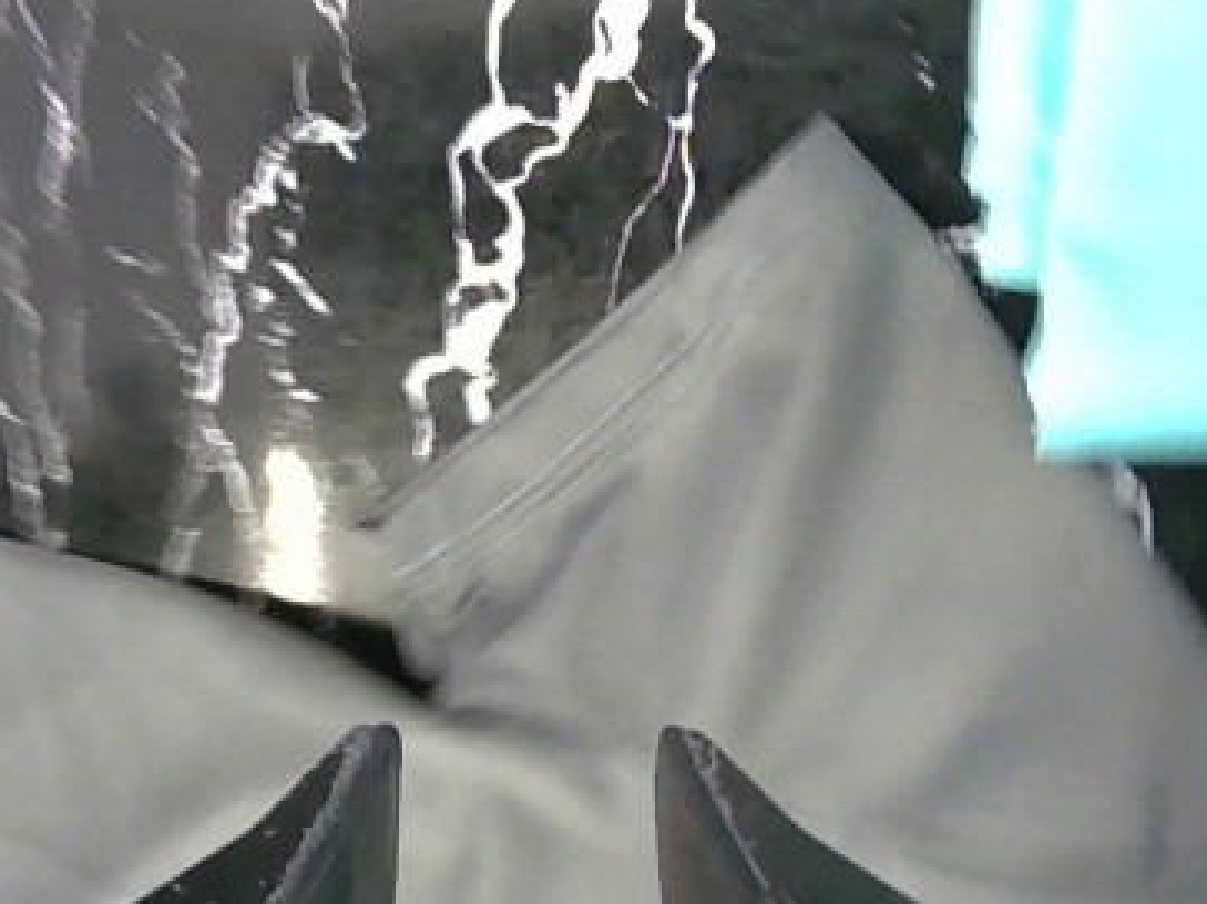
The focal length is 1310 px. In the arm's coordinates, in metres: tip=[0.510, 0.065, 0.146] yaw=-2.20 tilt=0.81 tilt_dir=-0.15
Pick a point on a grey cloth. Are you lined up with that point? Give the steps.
Grey cloth: at (766, 526)
Spot straight below the gripper: (818, 562)
Offset right in the picture: about -0.011 m
Offset up in the picture: about 0.007 m
Picture right, in the arm's axes = (cos(yaw), sin(yaw)) = (cos(-2.20), sin(-2.20)) = (-0.589, -0.808)
Picture up, in the arm's axes = (-sin(yaw), cos(yaw)) = (0.808, -0.589)
Move = offset right * picture right + offset up * picture up = -0.011 * (-0.589, -0.808) + 0.007 * (0.808, -0.589) = (0.012, 0.005) m
Goal = tip + move = (0.510, 0.065) + (0.012, 0.005) = (0.522, 0.070) m
Length of the move = sqrt(0.012^2 + 0.005^2) = 0.013 m
Lined up (within 0.02 m)? 0.013 < 0.02, so yes
